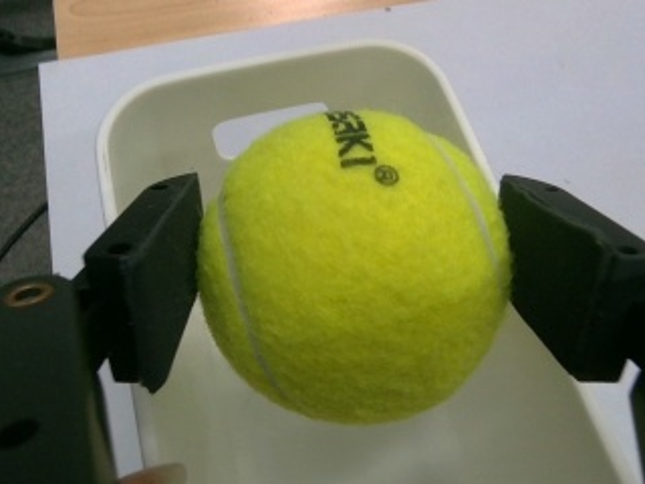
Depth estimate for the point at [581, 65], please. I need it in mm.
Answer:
261
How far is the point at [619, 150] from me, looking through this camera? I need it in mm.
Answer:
239
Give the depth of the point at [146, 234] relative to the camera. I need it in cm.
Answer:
7.6
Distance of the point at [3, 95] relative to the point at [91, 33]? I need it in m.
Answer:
1.004
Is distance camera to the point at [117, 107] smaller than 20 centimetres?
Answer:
yep
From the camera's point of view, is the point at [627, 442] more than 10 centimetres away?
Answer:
yep
